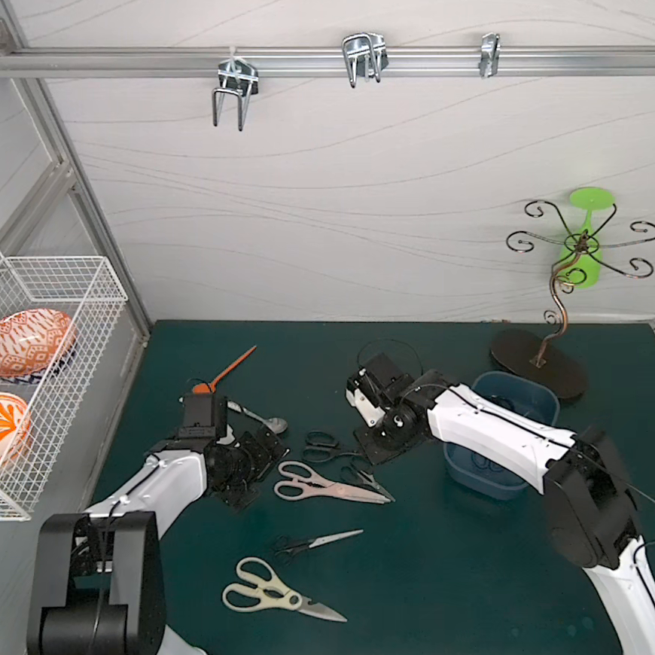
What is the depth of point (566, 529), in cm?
57.5
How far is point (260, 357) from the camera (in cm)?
118.1
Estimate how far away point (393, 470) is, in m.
1.011
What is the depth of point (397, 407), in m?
0.717
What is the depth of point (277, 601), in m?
0.847
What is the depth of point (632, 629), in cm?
62.7
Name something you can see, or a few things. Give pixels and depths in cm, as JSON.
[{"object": "large black handled scissors", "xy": [327, 448], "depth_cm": 102.9}, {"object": "pink kitchen scissors", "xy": [297, 481], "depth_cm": 98.4}, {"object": "orange wooden spoon", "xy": [236, 364], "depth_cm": 116.2}, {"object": "copper hook stand rod", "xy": [581, 247], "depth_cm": 91.6}, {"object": "small black scissors front", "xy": [286, 549], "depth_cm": 90.5}, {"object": "cream kitchen scissors", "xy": [262, 586], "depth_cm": 86.3}]
